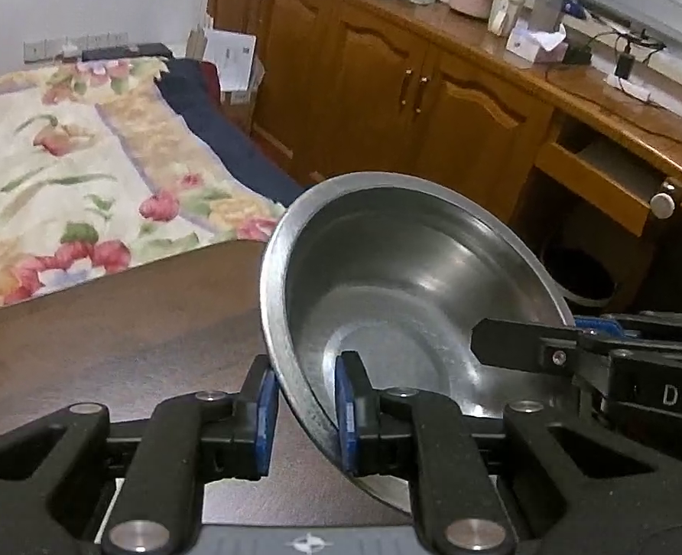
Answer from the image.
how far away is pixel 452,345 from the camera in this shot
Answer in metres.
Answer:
Roughly 0.218 m.
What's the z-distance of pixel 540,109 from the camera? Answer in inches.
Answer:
Somewhere near 45.6 in.
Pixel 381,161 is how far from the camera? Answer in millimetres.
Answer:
Estimated at 1585 mm.
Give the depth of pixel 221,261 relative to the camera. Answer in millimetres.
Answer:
Maybe 429 mm.
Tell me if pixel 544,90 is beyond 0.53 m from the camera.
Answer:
Yep.
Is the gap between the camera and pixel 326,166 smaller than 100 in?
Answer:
Yep.
